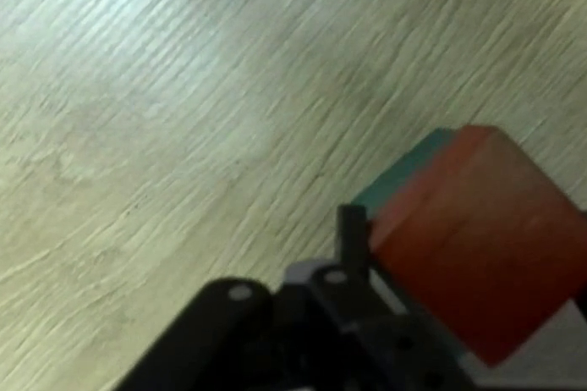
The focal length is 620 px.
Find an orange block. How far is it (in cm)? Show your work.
Position in the image: (490, 246)
Edges: (417, 173), (554, 312)
Apparent size = √((554 − 417)² + (312 − 173)²) = 195 px
True size ≈ 4.6 cm
Distance from the camera = focal length × true size ÷ apparent size = 620 × 4.6 ÷ 195 = 14.6 cm
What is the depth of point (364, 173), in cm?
22.8
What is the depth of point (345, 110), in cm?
22.5
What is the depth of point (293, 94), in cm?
22.2
